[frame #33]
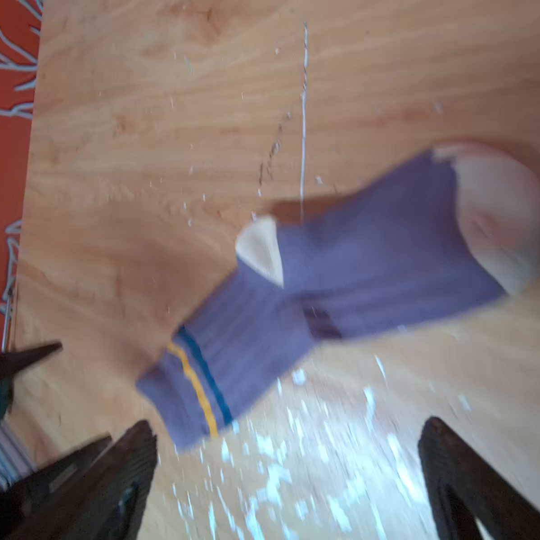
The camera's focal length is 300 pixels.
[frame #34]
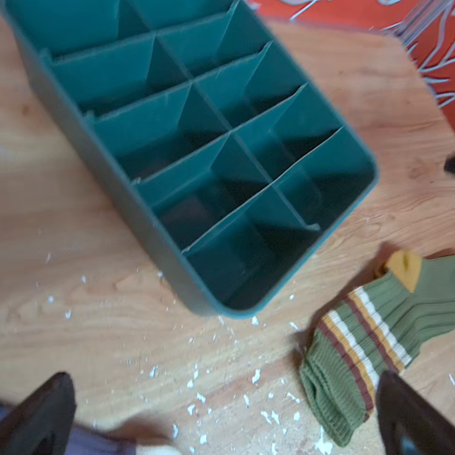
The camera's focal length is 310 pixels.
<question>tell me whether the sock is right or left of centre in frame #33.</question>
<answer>Right</answer>
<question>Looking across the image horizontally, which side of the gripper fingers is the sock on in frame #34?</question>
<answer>Right</answer>
